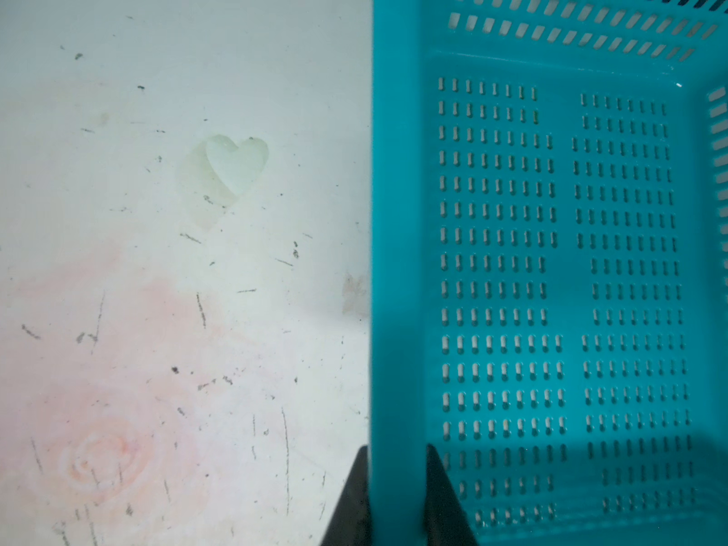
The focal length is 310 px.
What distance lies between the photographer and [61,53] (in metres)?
0.186

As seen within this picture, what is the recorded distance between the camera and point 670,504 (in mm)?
146

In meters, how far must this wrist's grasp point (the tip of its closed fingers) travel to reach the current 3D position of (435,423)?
0.052

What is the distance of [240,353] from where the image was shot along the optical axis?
171 mm

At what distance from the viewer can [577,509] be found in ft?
0.464

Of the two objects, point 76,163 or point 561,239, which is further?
point 76,163

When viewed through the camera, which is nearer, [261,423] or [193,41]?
[261,423]

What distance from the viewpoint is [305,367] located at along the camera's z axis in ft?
0.562

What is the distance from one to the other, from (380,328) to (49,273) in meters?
0.190

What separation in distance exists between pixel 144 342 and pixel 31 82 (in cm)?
14.2

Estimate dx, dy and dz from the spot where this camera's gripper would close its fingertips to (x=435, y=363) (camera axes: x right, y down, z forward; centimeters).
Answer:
(2.6, -1.4, 4.8)

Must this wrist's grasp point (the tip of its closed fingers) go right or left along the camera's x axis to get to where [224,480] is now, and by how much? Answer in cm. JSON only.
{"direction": "left", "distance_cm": 7.9}

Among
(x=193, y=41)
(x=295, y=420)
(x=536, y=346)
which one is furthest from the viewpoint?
(x=193, y=41)

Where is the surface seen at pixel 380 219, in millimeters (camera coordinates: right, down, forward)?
(5, -12, 76)

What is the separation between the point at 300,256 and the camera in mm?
179

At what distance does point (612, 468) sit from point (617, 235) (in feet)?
0.383

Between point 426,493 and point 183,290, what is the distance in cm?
15.7

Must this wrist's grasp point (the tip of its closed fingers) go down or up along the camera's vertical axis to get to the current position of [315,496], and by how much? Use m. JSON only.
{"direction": "down", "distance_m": 0.058}

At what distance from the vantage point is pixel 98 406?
0.165 m

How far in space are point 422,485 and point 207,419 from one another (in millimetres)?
139

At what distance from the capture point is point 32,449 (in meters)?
0.161

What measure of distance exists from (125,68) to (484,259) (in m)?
0.218

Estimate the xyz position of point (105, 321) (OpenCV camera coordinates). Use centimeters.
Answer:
(-13.1, 2.4, 17.0)

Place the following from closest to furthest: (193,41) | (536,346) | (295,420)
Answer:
(536,346), (295,420), (193,41)

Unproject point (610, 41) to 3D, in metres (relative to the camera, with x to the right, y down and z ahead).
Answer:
(0.133, -0.117, 0.158)

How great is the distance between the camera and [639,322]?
15.5 centimetres

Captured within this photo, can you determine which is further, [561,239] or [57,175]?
[57,175]
